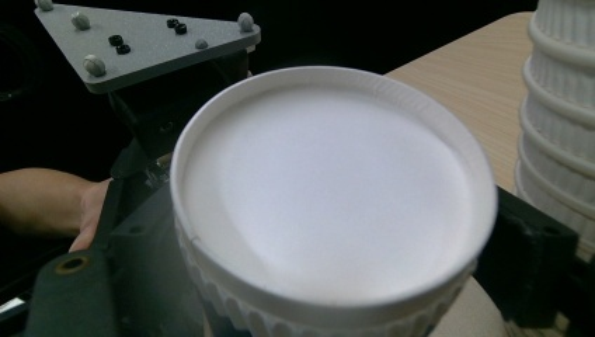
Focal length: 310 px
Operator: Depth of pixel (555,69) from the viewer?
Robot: 8.4 cm
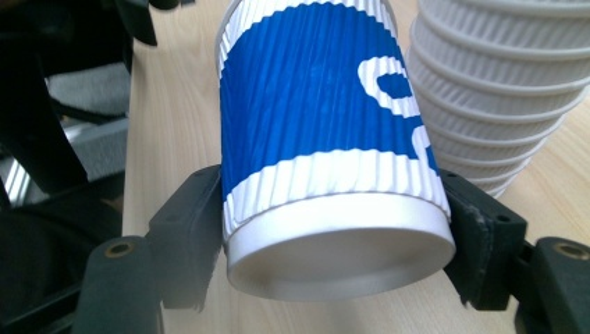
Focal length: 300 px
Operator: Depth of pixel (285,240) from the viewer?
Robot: 5.3 cm
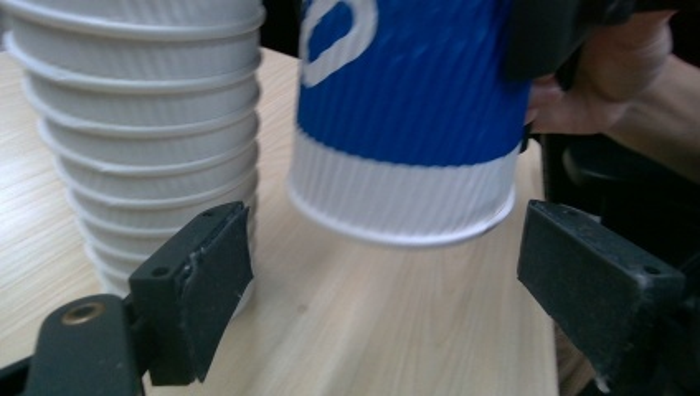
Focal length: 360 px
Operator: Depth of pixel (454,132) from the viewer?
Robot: 8.5 cm
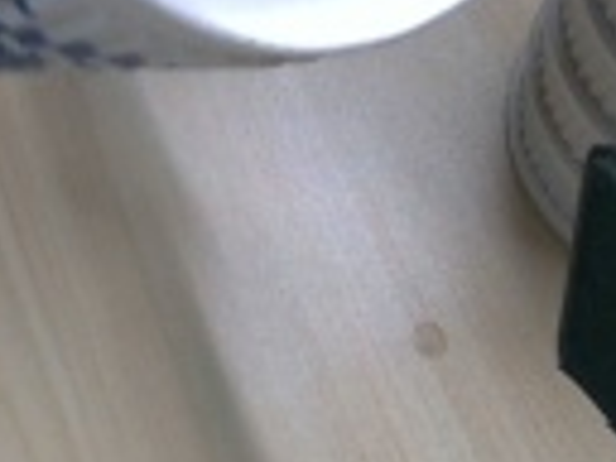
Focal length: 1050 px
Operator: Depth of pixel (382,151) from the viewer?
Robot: 21.0 cm
